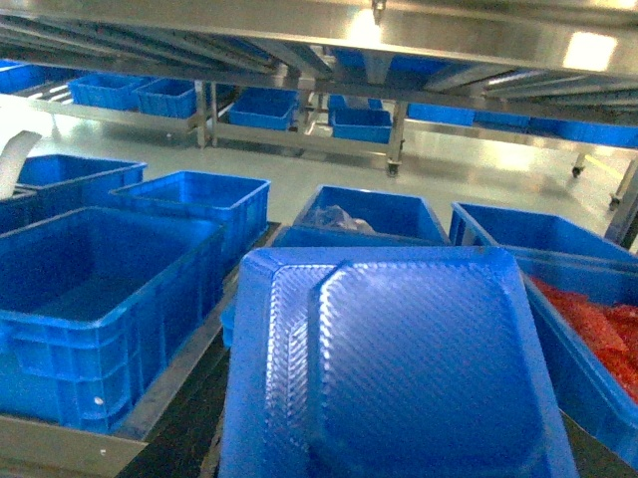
[INFO] estimated 3D distance, the point at <72, 403> to the point at <447, 33>: 57.0 centimeters
[INFO] viewer distance to the point at <72, 403>: 48.1 centimeters
[INFO] measured depth of the point at <261, 228>: 129.8 centimeters
[INFO] the point at <217, 416> distance to camera: 7.6 centimeters
[INFO] the point at <619, 299> behind the point at <621, 409> (depth): 42.9 centimeters
[INFO] nearer to lens (the point at <502, 377> / the point at <447, 33>): The point at <502, 377>
